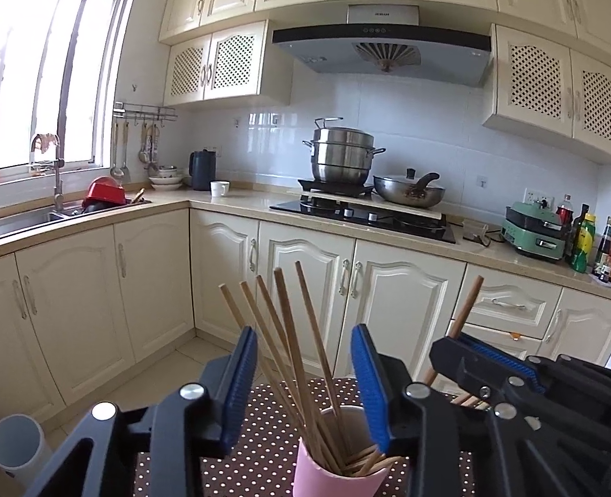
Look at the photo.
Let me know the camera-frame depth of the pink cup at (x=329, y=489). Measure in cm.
It's about 18 cm away.
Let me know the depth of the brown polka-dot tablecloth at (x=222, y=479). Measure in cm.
It's about 24 cm away.
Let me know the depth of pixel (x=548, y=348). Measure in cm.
It's about 84 cm away.
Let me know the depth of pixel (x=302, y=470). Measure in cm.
It's about 20 cm away.
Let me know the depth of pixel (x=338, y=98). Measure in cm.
It's about 152 cm away.
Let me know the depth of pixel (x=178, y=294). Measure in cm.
It's about 141 cm away.
